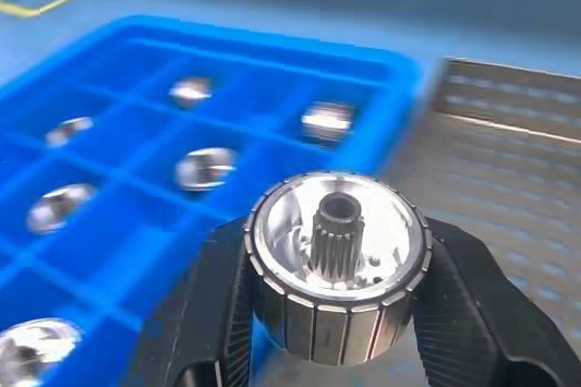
How far should the jaws open to grab the roller? Use cm. The roller measures 3.1 cm across.
